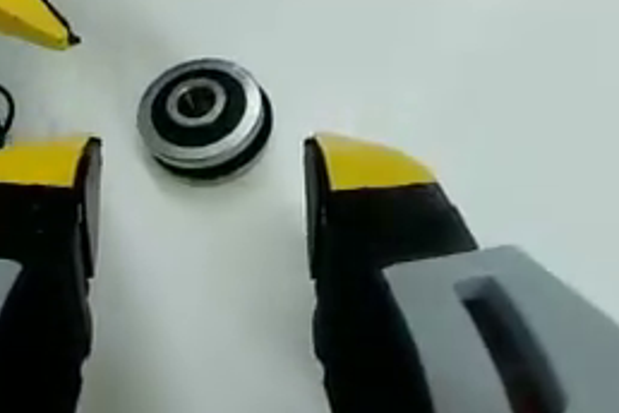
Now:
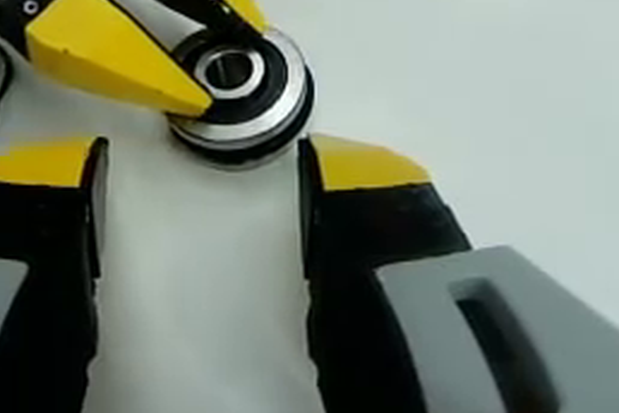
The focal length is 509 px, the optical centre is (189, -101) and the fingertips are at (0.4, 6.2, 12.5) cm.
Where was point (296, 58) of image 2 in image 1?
[254, 91]
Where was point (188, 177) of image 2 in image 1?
[168, 191]
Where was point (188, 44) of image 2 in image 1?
[163, 78]
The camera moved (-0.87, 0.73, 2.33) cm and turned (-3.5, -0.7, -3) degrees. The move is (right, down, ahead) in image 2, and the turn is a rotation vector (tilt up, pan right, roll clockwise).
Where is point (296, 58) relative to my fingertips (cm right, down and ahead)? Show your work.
Same point in image 1: (254, 91)
Lens distortion: small
Without the rotation = (254, 91) rotated by (3.5, 0.7, 3) degrees = (250, 60)
Parallax in x = 250 - 296 = -46 px
Pixels from centre = 250 - 189 = 61 px
Depth = (focal length × move right - pixels from centre × move ahead) / parallax = (509 × (-0.87) - 61 × 2.33) / (-46) = (-442.83 - 142.13) / (-46) = -584.96 / (-46) = 12.7 cm
Right of the camera ≈ 2.8 cm
Down from the camera ≈ 4.2 cm
Offset = (right, down, depth) - fingertips = (2.8, 4.2, 12.7) - (0.4, 6.2, 12.5) = (2.4, -2.0, 0.2) cm
Would closing now pinch that exact spot? no
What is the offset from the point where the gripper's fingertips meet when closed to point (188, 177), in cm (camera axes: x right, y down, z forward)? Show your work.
Same point in image 1: (168, 191)
Lens distortion: too large to triangulate
Estimated depth ≈ 12.6 cm
Right of the camera ≈ 0.0 cm
Down from the camera ≈ 7.7 cm
Offset = (right, down, depth) - fingertips = (0.0, 7.7, 12.6) - (0.4, 6.2, 12.5) = (-0.4, 1.5, 0.1) cm
Would closing now pinch that exact spot? maybe
